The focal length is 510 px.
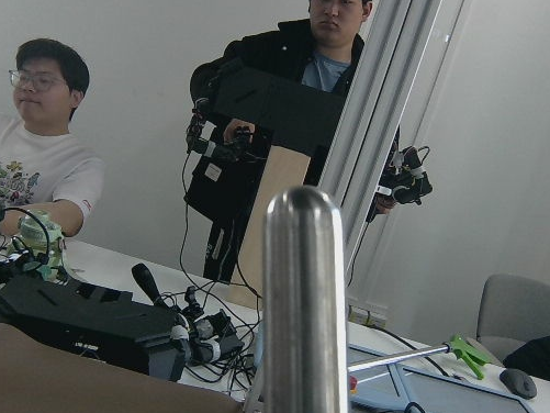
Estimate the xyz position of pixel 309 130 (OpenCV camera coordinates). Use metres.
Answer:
(0.078, -0.175, 1.167)

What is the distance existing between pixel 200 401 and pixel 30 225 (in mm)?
559

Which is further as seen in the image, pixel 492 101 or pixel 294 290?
pixel 492 101

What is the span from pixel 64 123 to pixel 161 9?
108.1 centimetres

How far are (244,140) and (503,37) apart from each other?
5.636 feet

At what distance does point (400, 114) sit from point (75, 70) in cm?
127.6

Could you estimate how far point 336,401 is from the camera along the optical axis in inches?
4.75

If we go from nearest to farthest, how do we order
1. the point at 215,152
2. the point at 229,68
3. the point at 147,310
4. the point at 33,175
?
1. the point at 147,310
2. the point at 229,68
3. the point at 215,152
4. the point at 33,175

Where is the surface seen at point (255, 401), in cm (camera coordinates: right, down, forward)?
(-2.4, 23.5, 61.7)

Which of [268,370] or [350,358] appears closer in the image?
[268,370]

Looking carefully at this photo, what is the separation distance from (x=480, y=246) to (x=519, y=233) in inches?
8.05

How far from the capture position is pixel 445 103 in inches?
98.37

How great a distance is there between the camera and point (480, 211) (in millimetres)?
2573

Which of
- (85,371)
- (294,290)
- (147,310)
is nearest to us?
(294,290)

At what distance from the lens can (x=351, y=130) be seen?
0.562m

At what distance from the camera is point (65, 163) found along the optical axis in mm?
1504

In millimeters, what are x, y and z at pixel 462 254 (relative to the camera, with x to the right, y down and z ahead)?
(955, 243, 2609)

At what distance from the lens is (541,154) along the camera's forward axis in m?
2.523

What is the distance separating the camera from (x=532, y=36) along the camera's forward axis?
2.451 meters

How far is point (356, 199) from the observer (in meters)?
0.572

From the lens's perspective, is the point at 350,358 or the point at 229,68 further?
the point at 229,68

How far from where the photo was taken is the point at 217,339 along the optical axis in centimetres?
95.4

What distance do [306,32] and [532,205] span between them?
65.49 inches
